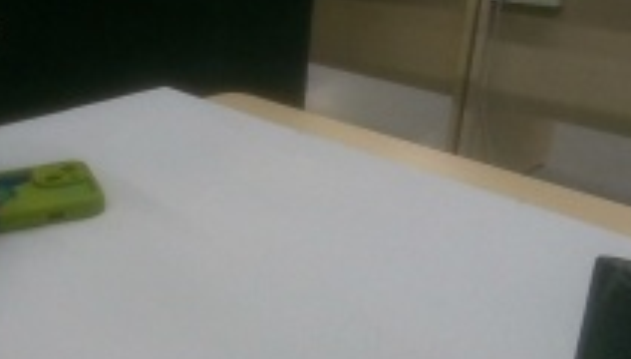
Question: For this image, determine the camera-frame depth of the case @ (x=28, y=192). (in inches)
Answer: 16.0

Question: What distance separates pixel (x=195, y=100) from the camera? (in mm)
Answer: 646

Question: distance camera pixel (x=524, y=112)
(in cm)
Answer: 181.4

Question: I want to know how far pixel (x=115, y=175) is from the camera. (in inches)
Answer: 18.4

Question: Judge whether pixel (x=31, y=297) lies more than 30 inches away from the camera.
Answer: Nope.

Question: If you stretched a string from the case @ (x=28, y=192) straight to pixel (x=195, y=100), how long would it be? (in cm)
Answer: 26.5

